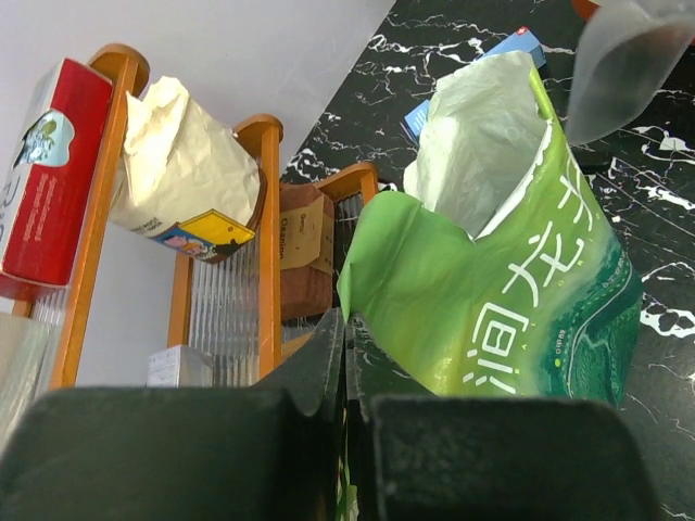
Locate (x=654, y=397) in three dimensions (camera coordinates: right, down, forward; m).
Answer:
(0.234, 0.102, 0.320)

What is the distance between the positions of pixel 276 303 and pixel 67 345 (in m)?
0.153

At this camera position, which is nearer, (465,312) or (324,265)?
(465,312)

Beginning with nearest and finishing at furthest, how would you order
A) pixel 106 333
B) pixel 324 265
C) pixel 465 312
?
pixel 465 312
pixel 324 265
pixel 106 333

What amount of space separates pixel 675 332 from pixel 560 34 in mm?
342

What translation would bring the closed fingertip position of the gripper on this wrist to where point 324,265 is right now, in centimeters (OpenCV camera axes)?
(-2.7, -1.8, 34.4)

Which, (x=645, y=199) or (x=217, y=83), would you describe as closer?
(x=645, y=199)

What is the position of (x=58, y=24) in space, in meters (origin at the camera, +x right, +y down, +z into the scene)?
(-0.285, -0.235, 0.411)

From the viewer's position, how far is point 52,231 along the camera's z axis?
11.44 inches

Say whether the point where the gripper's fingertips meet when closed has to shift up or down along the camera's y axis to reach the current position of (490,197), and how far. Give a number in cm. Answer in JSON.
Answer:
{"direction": "up", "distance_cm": 5.2}

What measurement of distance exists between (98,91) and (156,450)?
0.401 m

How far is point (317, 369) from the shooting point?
90 mm

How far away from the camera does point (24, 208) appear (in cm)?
27.9

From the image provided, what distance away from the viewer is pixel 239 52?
538 millimetres

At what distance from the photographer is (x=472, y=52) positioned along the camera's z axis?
0.530 metres

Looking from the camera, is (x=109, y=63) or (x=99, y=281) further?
(x=99, y=281)

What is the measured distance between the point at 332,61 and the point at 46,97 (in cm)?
41.2

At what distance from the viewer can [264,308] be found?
0.361 meters

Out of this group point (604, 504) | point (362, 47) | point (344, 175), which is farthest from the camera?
point (362, 47)

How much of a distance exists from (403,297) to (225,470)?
139 mm

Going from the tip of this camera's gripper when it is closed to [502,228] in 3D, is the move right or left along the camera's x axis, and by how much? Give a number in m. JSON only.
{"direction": "right", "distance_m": 0.071}

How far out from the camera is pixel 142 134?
12.65 inches

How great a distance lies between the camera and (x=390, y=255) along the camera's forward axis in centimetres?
15.7

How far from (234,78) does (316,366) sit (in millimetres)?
547

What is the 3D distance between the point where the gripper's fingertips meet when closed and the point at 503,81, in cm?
13.4

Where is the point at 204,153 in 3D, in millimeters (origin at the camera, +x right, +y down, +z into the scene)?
(-118, -91, 345)

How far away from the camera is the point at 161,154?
1.048 ft
